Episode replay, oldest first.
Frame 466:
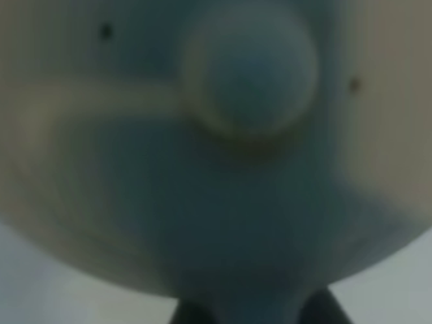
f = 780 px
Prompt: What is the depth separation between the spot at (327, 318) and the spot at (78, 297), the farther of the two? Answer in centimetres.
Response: Looks like 11.9 centimeters.

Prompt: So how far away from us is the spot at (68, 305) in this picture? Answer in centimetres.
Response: I'd say 22.4 centimeters.

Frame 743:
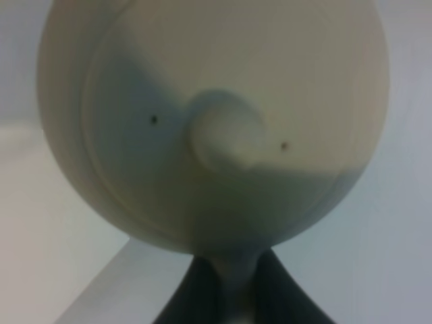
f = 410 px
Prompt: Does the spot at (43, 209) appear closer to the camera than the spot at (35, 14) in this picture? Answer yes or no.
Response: no

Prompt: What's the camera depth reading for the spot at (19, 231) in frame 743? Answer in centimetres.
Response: Approximately 25.2 centimeters.

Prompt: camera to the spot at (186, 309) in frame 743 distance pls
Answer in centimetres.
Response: The spot at (186, 309) in frame 743 sits about 8.5 centimeters away.

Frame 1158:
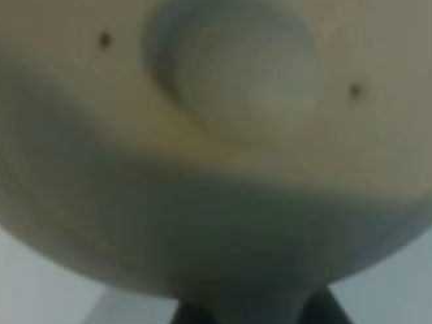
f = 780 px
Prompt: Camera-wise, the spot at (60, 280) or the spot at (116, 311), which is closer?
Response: The spot at (60, 280) is the nearer one.

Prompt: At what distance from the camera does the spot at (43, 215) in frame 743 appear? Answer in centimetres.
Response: 25.6 centimeters from the camera.

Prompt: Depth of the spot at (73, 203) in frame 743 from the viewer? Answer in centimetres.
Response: The depth is 27.0 centimeters.

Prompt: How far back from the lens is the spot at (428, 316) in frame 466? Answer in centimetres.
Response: Roughly 36.5 centimeters from the viewpoint.

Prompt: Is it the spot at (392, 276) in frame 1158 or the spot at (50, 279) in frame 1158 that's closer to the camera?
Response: The spot at (50, 279) in frame 1158 is closer to the camera.

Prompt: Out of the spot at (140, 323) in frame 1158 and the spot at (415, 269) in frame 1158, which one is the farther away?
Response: The spot at (140, 323) in frame 1158 is the more distant one.

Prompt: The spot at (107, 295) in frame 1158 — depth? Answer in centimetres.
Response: The spot at (107, 295) in frame 1158 sits about 46.1 centimeters away.

